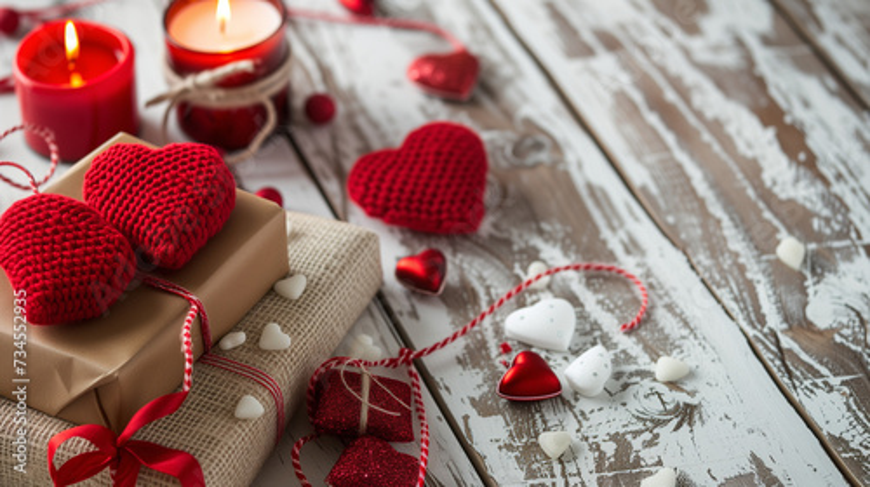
the scattered white heart @ (x=543, y=324) → the red pillar candle @ (x=75, y=86) length: 27.3 centimetres
length of the scattered white heart @ (x=543, y=324): 3.5 centimetres
the scattered white heart @ (x=543, y=324) distance from lens: 74.8 centimetres
the red pillar candle @ (x=75, y=86) width (real): 6.2 centimetres
